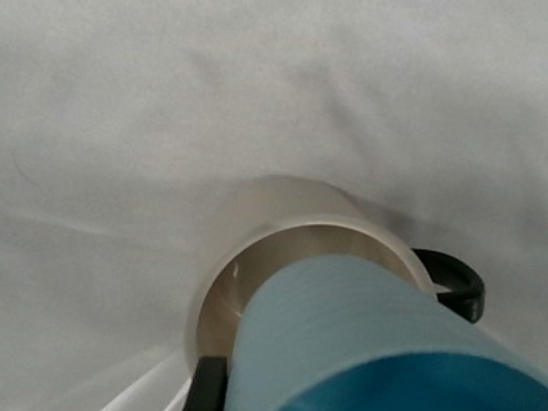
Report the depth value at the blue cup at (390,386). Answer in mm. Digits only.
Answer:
198
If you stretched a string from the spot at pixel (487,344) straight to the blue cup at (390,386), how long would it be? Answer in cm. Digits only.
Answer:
5.6
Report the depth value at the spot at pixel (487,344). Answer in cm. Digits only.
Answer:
15.0
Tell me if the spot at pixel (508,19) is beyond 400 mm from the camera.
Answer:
no
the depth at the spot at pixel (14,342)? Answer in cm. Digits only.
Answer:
29.8
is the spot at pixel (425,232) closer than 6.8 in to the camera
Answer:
no
